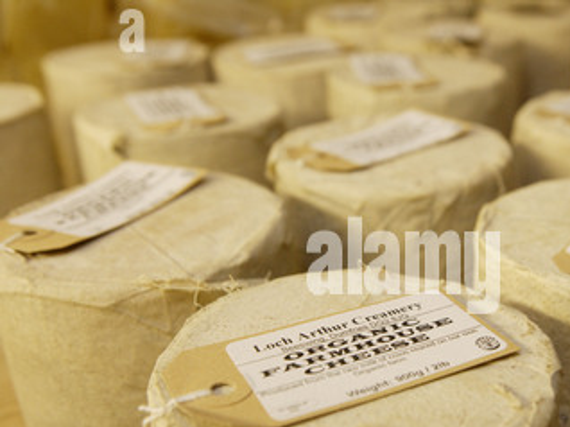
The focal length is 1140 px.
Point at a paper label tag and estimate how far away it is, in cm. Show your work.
Location: (336, 361)
Edges: (171, 390), (504, 336)
Size in the image = sqrt((504 - 171)^2 + (390 - 336)^2) = 337 px
Real size ≈ 9.6 cm
Distance from the camera = focal length * real size / size in the image = 1140 * 9.6 / 337 = 32.5 cm
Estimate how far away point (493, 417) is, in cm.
30.4
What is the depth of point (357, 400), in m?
0.309
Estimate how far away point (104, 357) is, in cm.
39.2
